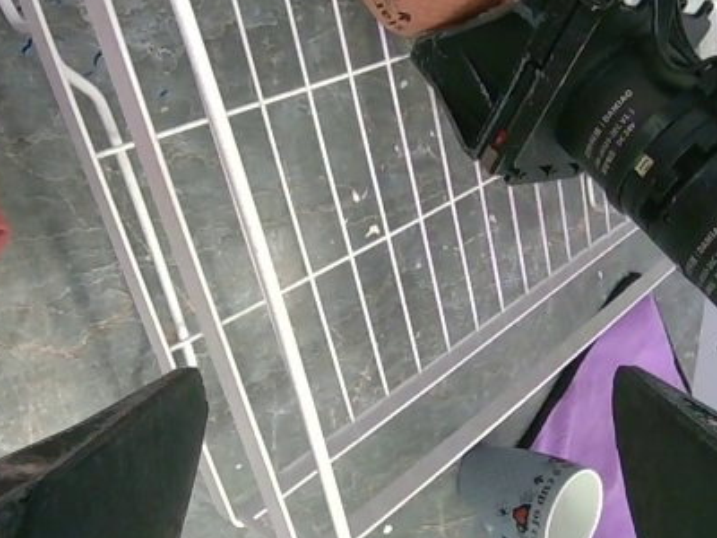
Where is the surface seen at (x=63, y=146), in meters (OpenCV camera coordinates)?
(-0.124, -0.052, 0.306)

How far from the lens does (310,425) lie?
231mm

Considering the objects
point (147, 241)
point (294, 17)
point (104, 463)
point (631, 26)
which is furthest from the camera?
point (294, 17)

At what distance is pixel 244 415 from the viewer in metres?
0.26

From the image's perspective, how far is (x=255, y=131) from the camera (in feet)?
1.19

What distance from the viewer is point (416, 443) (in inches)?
18.66

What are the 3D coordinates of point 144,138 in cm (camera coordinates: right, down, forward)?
(-6.5, -4.0, 22.0)

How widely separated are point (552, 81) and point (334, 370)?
8.92 inches

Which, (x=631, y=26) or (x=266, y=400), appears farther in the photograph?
(x=266, y=400)

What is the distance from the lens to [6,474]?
0.09 meters

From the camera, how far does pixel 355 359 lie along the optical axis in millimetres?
428

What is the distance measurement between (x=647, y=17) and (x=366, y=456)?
1.012 ft

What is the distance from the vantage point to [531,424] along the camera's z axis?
1.837 feet

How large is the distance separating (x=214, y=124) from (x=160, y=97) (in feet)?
0.48

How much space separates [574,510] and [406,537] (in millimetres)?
119

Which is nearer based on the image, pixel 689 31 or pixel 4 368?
pixel 689 31

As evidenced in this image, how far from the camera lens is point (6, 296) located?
30.0 cm

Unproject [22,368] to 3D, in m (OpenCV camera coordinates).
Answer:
(-0.142, 0.042, 0.307)

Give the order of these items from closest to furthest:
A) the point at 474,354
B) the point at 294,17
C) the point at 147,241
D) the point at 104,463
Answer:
the point at 104,463
the point at 147,241
the point at 294,17
the point at 474,354

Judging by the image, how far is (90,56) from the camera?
30.9cm

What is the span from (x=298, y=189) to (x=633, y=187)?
0.640 ft

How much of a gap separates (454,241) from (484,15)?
19.7 centimetres
